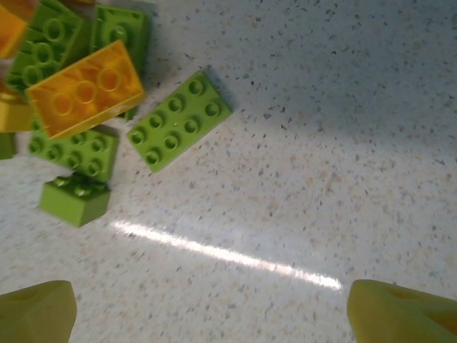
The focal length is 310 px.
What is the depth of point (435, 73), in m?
0.159
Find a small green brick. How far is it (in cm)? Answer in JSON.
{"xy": [88, 152], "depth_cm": 20.8}
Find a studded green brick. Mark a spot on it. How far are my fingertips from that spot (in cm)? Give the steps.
Where the fingertips would meet: pixel (210, 296), depth ≈ 9.3 cm
Studded green brick: pixel (124, 24), depth ≈ 18.4 cm
Forward = object depth - fingertip depth = 18.4 - 9.3 = 9.1 cm
Right of the fingertips ≈ -5.0 cm
Down from the fingertips ≈ -12.9 cm
Distance = √(forward² + right² + down²) = √(9.1² + (-5.0)² + (-12.9)²) = 16.6 cm
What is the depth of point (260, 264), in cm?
20.3
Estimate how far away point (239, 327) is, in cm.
21.5
